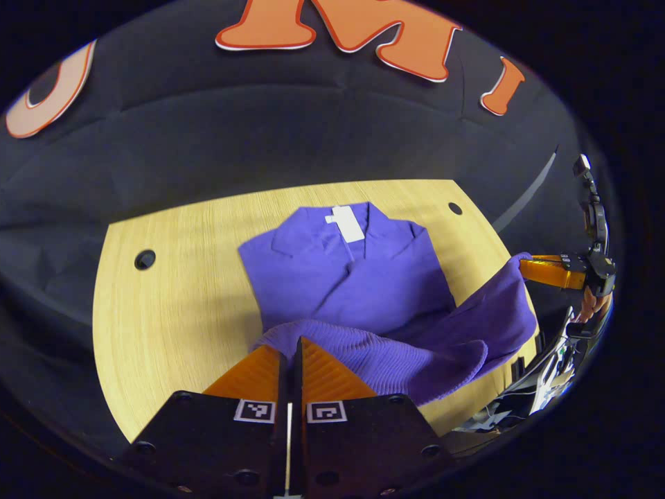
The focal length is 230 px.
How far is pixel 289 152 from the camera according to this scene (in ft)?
1.27

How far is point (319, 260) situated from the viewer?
440 millimetres

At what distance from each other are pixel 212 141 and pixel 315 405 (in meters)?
0.40

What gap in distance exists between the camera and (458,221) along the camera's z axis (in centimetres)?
62.6

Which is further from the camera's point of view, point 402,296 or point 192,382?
point 402,296

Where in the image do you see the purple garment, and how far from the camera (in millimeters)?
(351,277), 427 millimeters

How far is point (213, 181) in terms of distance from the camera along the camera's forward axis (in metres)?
0.39

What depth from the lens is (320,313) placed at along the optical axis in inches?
14.67

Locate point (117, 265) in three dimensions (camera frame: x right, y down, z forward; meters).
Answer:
(-0.483, 0.040, 0.325)

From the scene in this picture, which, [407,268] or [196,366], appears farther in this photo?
[407,268]

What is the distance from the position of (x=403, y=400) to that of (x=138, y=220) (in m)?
0.65

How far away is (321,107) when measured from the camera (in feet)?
0.98

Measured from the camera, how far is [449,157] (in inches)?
20.46

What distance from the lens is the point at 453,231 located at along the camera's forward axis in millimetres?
592

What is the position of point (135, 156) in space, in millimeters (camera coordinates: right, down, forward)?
(-318, -187, 229)

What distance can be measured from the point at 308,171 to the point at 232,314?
14.90 inches

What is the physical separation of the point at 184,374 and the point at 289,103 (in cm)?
53.5
